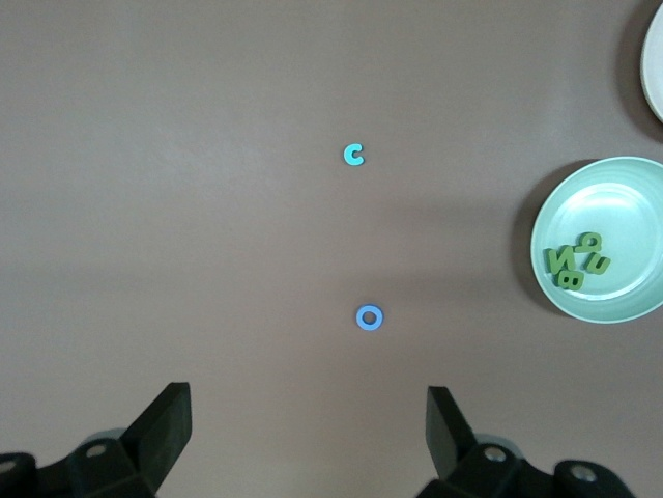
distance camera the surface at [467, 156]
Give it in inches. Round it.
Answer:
19
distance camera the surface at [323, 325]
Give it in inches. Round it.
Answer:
20
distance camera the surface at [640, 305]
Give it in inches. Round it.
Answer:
19
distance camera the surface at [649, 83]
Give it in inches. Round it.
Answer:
18
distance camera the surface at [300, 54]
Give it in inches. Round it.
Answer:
18
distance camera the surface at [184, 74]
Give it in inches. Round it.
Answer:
18
